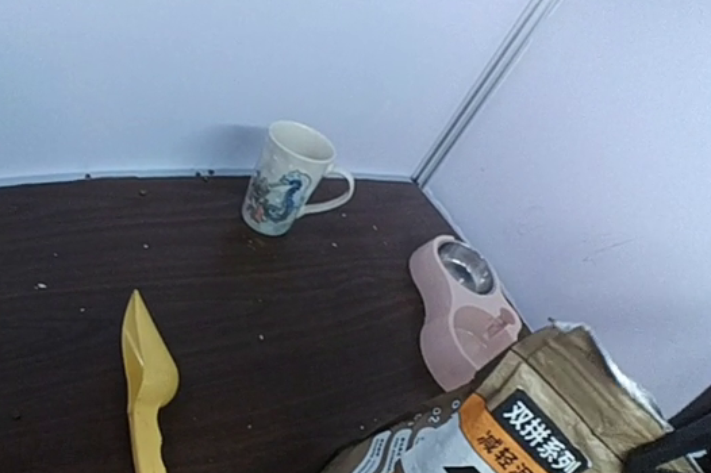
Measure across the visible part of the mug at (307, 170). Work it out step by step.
Actual span ≈ 14.4 cm
Endpoints: (285, 232), (320, 134)
Span in the image = √((320 − 285)² + (232 − 134)²) = 104 px
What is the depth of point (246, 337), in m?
0.502
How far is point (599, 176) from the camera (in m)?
0.665
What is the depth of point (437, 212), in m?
0.897
